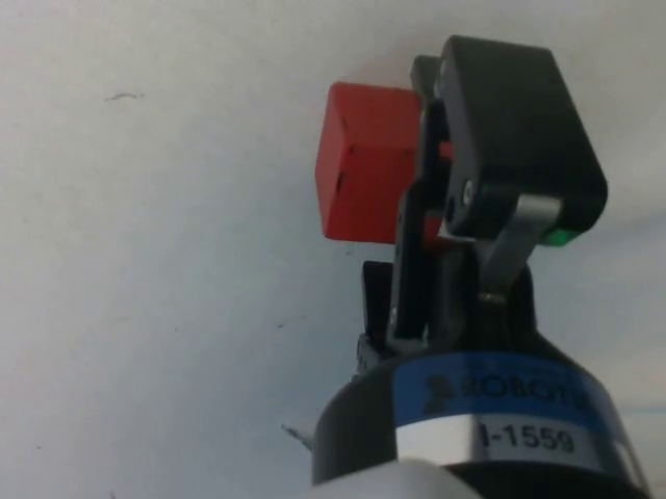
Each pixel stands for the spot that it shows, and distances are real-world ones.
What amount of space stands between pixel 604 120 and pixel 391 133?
11.7cm

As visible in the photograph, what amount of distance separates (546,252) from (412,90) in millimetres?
131

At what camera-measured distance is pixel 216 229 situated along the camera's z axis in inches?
12.43

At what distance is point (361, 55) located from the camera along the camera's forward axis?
262 millimetres

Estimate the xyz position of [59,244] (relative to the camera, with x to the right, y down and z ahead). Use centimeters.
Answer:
(-13.5, -0.8, 31.3)

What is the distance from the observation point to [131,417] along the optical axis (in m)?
0.413

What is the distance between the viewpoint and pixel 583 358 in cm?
41.3

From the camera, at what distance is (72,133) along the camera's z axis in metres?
0.273

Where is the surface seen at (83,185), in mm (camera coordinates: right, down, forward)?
(-115, -34, 291)

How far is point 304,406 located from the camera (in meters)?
0.423

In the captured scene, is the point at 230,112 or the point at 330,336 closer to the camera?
the point at 230,112

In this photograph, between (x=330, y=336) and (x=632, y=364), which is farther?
(x=632, y=364)

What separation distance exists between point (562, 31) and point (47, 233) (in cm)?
25.0

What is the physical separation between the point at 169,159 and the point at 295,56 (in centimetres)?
7.4

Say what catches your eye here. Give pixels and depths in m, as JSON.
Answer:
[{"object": "cube", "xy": [360, 165], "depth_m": 0.237}]

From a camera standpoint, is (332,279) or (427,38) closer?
(427,38)

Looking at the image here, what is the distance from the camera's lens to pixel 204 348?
37.5 centimetres

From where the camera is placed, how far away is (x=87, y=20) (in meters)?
0.243
